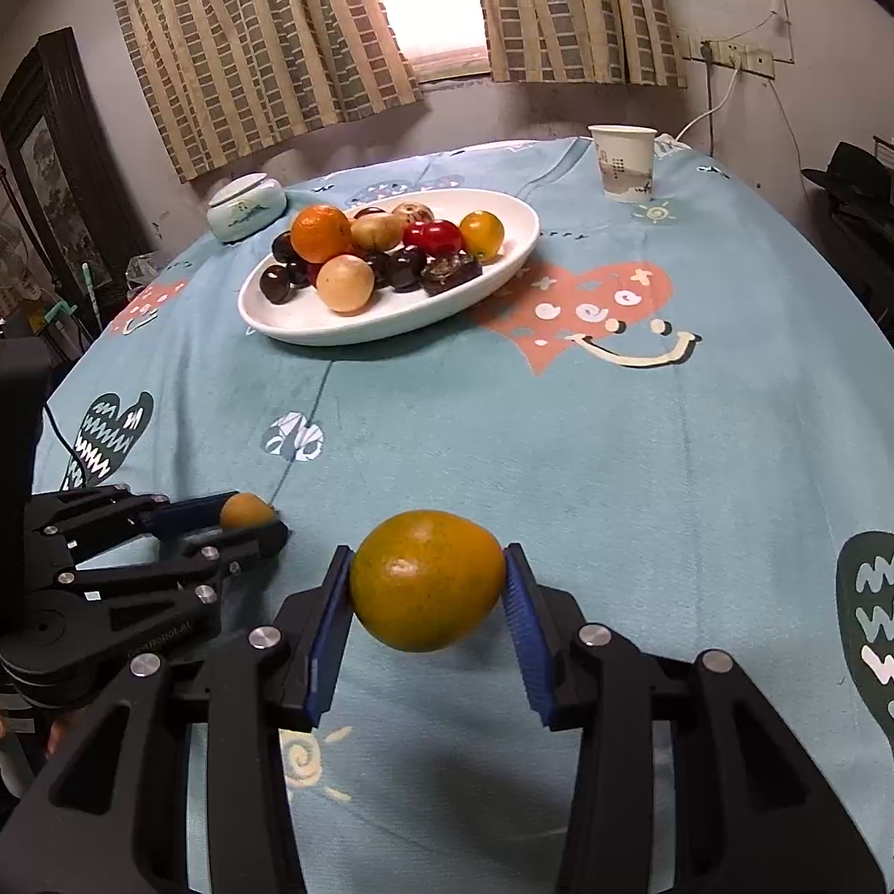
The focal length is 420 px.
- the citrus fruit at (x=428, y=582) grasp width: 4.0 cm.
- the small fruit at (x=245, y=511) vs the plate at (x=314, y=329) closest: The small fruit.
